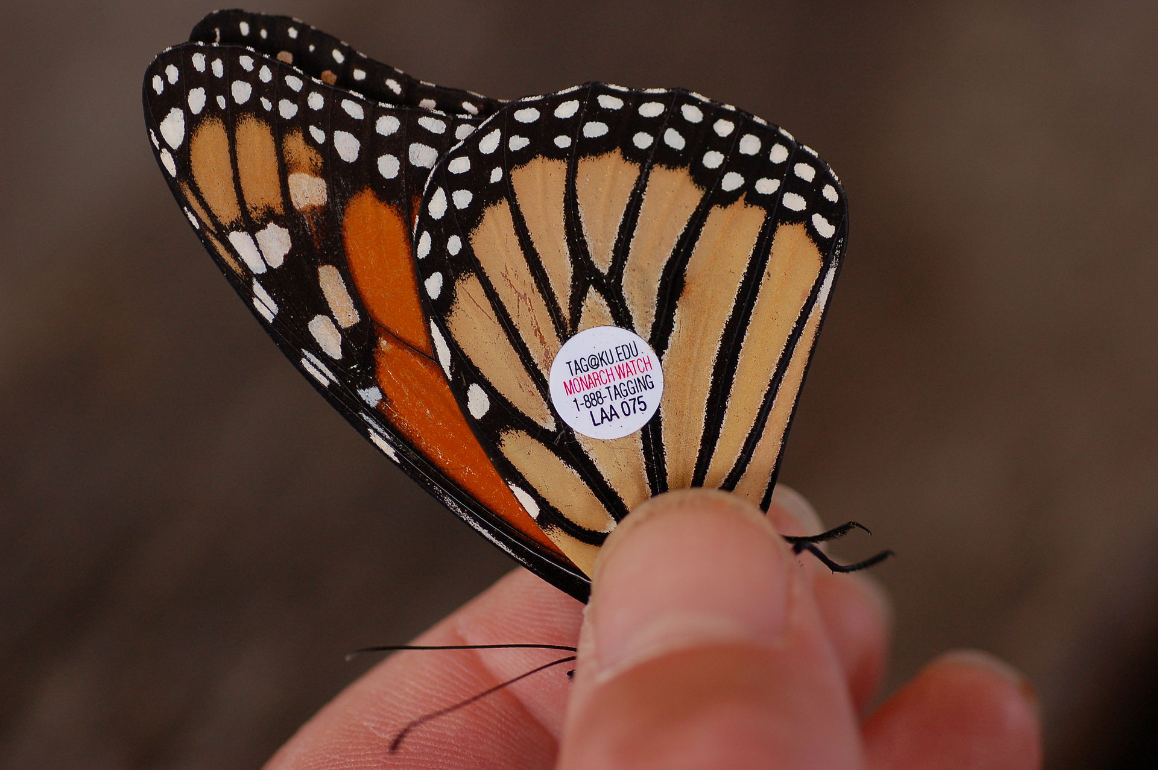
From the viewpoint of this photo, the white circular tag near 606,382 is 6.9 centimeters away.
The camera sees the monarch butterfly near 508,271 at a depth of 6.9 centimeters.
